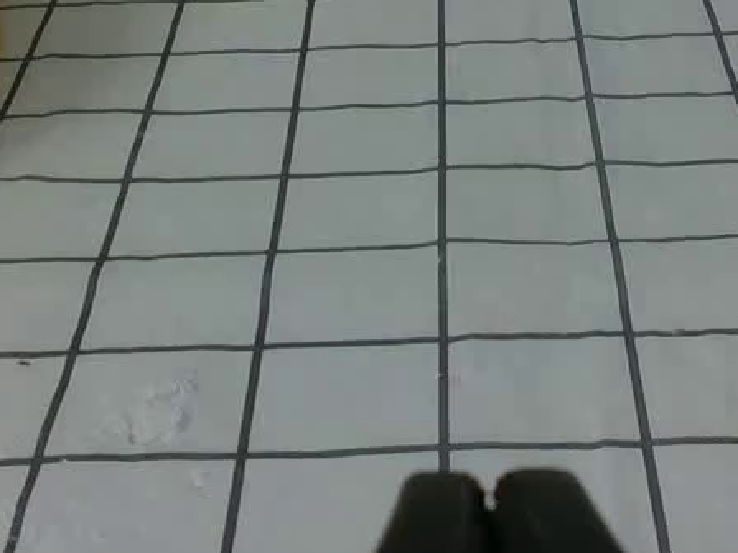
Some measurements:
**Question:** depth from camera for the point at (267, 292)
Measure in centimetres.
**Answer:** Depth: 40.1 cm.

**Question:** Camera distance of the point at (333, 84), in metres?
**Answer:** About 0.488 m from the camera.

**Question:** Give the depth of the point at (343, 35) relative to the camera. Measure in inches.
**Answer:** I'd estimate 20.2 in.

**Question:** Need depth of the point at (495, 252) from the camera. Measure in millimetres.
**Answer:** 410 mm or so.

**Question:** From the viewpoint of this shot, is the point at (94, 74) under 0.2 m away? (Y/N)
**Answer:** N

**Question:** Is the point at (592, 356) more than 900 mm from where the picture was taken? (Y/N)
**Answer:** N

